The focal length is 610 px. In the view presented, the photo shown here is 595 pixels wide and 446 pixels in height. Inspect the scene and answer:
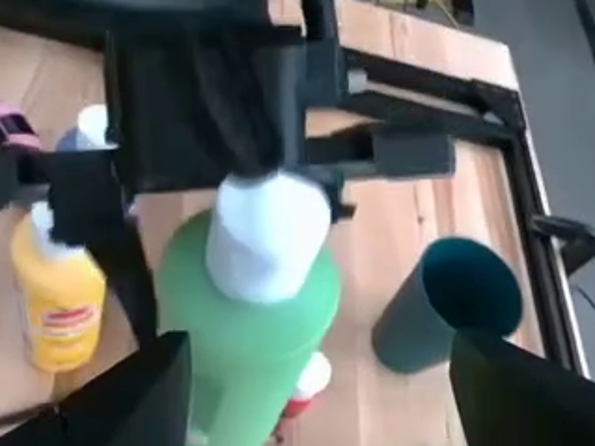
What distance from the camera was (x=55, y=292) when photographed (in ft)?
0.984

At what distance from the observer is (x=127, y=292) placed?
0.209 meters

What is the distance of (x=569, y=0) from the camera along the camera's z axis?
2768 millimetres

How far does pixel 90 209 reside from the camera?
0.649 feet

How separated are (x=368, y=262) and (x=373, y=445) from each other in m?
0.158

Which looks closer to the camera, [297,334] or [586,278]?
[297,334]

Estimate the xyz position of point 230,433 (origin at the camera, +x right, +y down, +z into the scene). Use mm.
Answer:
(-21, 66, 186)

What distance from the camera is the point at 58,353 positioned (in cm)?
36.9

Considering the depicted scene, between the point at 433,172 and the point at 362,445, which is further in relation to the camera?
the point at 362,445

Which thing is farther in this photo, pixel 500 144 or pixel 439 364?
pixel 500 144

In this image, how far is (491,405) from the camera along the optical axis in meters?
0.090

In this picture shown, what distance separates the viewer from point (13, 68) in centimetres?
52.2

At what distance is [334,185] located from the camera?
22.4cm

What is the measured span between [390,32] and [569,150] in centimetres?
169.5

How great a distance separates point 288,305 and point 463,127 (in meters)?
0.551

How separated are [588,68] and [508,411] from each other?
109.27 inches

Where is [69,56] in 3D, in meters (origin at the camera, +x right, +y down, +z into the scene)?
(-0.208, -0.151, 0.549)

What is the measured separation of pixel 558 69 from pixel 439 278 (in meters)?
2.279

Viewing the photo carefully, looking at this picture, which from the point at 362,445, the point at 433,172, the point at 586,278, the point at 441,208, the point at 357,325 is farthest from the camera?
the point at 586,278

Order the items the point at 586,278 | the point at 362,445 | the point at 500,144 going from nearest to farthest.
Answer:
the point at 362,445 < the point at 500,144 < the point at 586,278

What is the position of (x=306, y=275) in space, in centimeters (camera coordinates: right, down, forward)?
(0.2, 1.4, 15.5)

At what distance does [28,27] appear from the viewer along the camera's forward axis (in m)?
0.543

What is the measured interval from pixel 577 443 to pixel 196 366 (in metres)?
0.104
